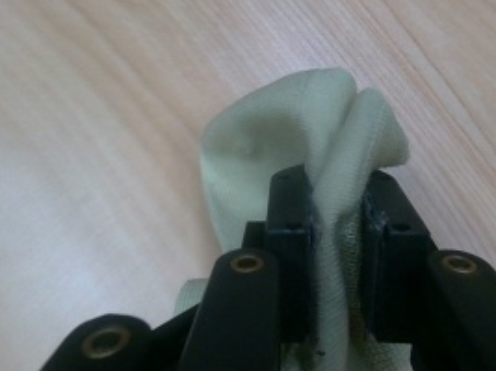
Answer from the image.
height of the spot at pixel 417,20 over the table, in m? 0.00m.
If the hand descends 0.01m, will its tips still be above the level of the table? Yes.
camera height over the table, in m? 0.13m.
